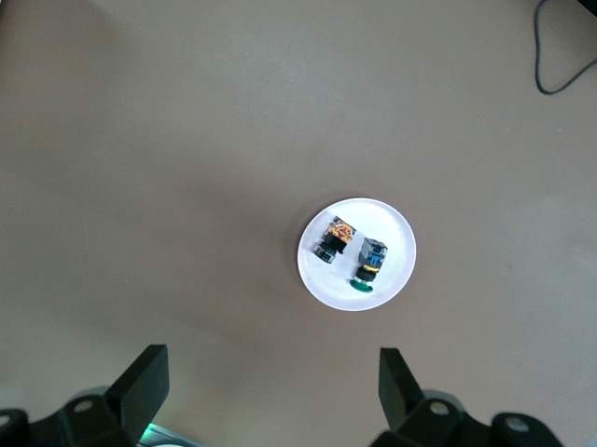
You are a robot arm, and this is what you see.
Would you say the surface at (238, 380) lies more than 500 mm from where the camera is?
Yes.
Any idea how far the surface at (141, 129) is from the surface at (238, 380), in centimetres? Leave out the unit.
43.9
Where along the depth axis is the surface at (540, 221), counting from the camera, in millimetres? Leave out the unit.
587
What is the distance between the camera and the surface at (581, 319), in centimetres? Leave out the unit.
63.8
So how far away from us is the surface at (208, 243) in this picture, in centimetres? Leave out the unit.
56.1
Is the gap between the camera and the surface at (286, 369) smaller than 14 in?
No.
